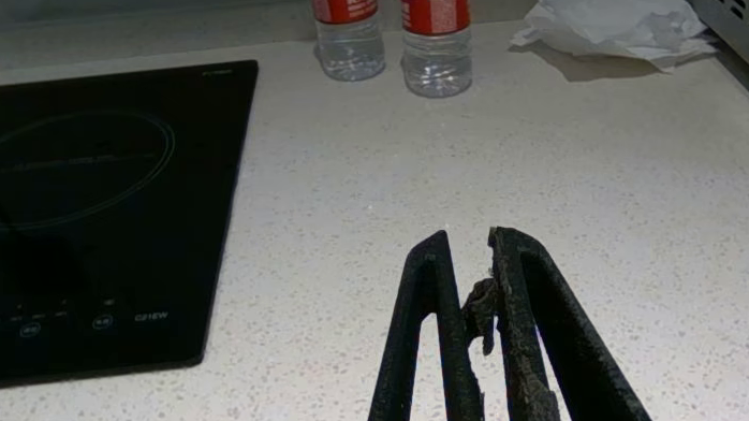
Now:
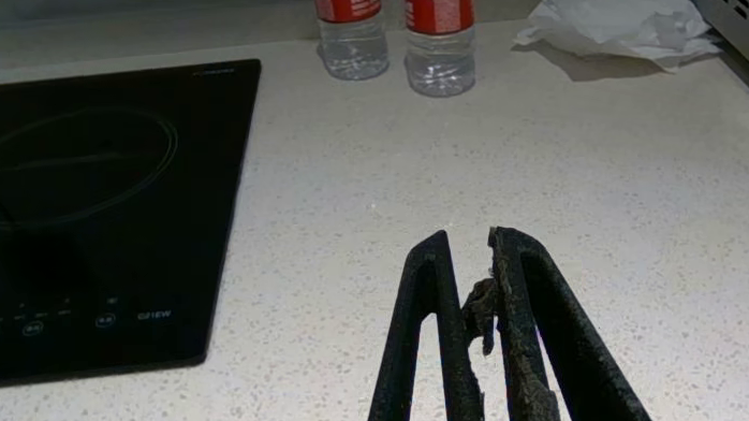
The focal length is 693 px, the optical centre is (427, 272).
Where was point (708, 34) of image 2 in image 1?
[704, 35]
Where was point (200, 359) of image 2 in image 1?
[196, 360]
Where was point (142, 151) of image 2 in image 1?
[138, 153]
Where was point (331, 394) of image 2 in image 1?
[327, 395]
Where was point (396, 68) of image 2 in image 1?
[393, 68]
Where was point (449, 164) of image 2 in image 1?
[445, 165]
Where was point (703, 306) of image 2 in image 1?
[699, 306]
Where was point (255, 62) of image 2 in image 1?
[253, 63]
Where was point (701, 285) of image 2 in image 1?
[697, 284]
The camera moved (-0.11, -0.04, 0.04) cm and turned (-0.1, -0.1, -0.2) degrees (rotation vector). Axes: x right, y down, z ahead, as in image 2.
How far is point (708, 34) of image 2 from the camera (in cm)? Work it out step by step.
Same point in image 1: (704, 35)
Lens distortion: small
Without the rotation = (704, 35) rotated by (0.1, 0.1, 0.2) degrees = (706, 34)
Parallax in x = 706 − 708 = -2 px, too small to triangulate
Estimated depth ≈ 72.3 cm
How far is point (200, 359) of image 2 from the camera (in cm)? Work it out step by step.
Same point in image 1: (196, 360)
Lens distortion: small
Without the rotation = (196, 360) rotated by (0.1, 0.1, 0.2) degrees = (197, 358)
Parallax in x = 197 − 200 = -3 px, too small to triangulate
Estimated depth ≈ 43.3 cm
